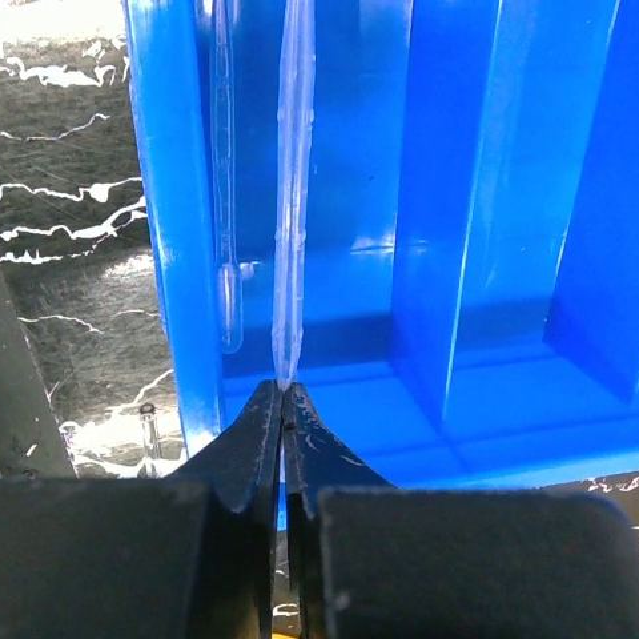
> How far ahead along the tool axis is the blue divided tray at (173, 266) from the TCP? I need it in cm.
1.0 cm
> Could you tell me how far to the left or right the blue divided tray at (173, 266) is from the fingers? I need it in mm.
Left: 26 mm
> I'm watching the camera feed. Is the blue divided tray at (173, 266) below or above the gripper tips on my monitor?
Above
